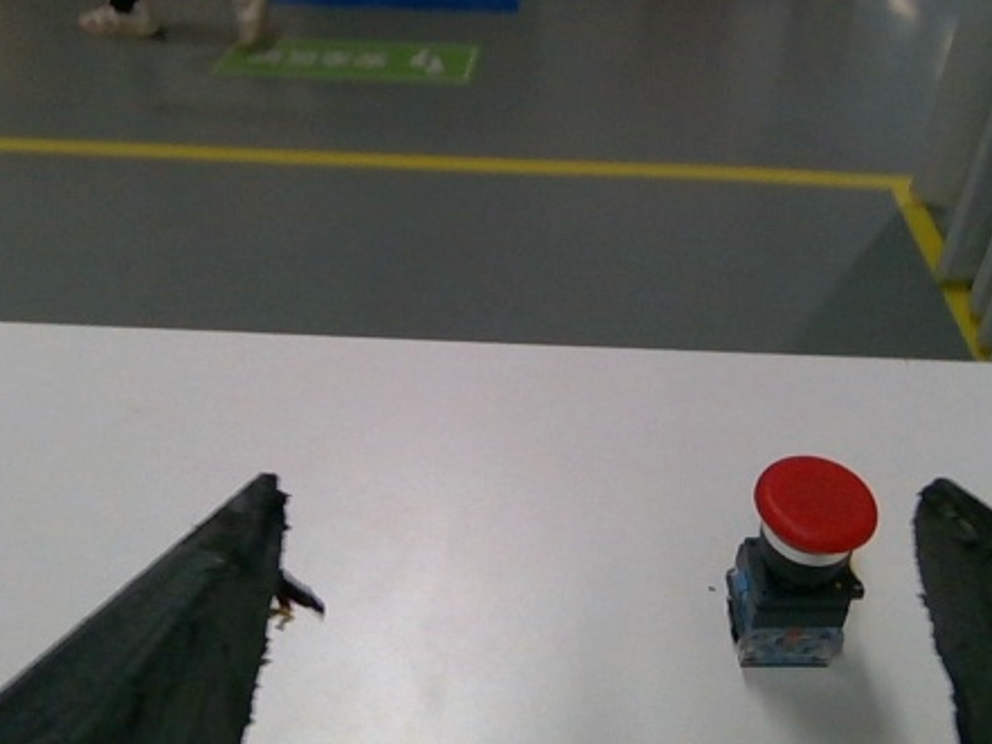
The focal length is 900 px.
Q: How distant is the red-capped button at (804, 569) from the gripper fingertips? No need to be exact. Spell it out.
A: twenty-one centimetres
